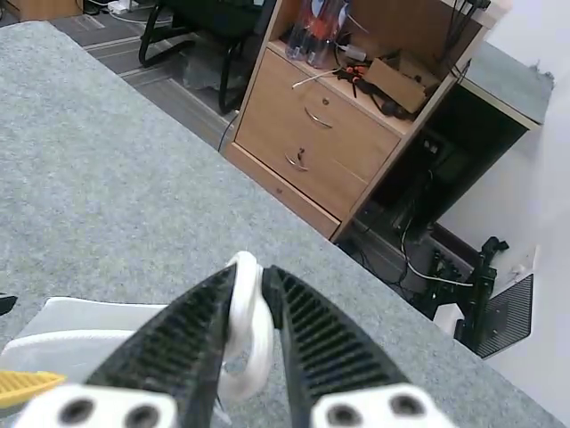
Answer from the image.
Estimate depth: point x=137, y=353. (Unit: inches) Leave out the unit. 3.5
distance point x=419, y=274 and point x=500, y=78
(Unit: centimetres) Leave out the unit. 80.8
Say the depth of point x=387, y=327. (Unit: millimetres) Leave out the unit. 507
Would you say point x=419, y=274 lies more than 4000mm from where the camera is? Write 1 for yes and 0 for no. 0
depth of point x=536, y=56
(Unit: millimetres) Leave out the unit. 1348
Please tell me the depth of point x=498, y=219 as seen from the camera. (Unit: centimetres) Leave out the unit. 165.0
